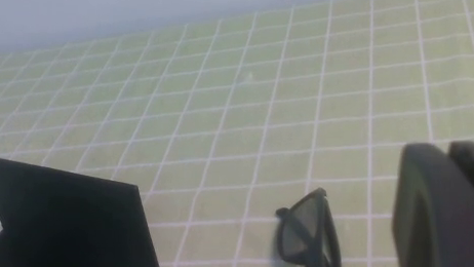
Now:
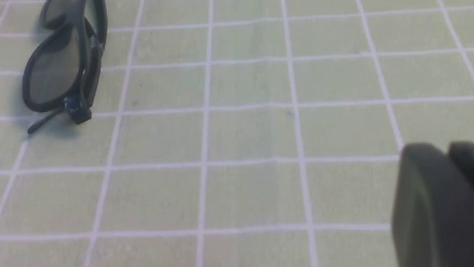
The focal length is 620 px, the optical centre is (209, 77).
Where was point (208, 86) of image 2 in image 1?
out of view
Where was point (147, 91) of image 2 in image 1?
out of view
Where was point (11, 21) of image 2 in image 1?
[249, 242]
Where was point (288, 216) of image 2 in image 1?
out of view
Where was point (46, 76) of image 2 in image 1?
out of view
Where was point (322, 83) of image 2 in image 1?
out of view
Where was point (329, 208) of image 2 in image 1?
out of view
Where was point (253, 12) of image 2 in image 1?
out of view
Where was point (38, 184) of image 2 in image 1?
out of view
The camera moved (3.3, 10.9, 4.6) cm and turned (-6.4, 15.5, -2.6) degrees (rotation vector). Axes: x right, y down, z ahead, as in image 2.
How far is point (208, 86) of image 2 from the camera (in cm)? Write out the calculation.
Same point in image 1: out of view, so can't triangulate
Depth by eye: about 35.6 cm
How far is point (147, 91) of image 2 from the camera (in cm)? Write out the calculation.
Same point in image 1: out of view, so can't triangulate
Depth by eye: about 35.7 cm
